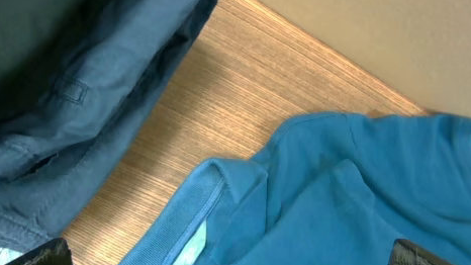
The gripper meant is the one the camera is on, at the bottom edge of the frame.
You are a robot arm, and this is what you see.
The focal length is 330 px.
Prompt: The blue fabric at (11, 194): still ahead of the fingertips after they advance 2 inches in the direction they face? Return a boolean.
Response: True

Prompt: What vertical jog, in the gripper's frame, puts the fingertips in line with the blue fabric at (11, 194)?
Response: Down: 1.9 inches

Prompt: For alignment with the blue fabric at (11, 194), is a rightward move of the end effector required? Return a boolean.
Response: False

